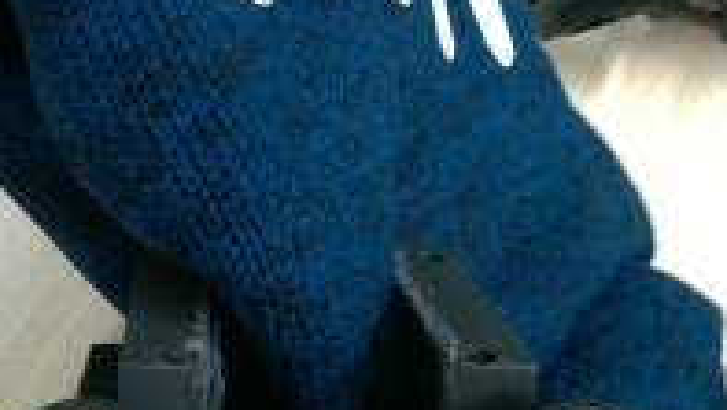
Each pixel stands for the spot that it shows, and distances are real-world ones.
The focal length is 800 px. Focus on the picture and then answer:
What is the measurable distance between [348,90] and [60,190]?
0.128 ft

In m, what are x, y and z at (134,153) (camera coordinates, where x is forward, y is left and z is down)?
(0.081, 0.024, -0.005)

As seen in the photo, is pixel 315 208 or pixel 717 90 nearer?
pixel 315 208

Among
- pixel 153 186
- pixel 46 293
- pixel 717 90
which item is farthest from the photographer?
pixel 717 90

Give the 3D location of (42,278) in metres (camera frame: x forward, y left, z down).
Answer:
(0.197, 0.084, 0.019)

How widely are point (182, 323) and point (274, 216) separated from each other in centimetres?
1.5

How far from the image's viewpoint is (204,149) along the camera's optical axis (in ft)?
0.269

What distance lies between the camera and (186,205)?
3.25 inches

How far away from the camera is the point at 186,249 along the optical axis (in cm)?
8.5

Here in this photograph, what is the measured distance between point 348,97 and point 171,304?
0.036 metres

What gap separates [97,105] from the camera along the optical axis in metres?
0.080

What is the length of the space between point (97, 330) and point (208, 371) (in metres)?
0.132

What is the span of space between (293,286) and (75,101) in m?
0.030

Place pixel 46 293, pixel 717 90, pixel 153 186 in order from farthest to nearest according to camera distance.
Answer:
pixel 717 90, pixel 46 293, pixel 153 186

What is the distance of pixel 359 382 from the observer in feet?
0.295

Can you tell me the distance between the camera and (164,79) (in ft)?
0.265

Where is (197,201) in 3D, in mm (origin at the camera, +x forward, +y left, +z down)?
(83, 18, 0)

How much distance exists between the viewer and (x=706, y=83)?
325 mm

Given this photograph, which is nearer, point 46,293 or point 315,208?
point 315,208

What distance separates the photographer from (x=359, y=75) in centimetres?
11.0

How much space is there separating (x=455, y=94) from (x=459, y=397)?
95 mm

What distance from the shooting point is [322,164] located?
93mm
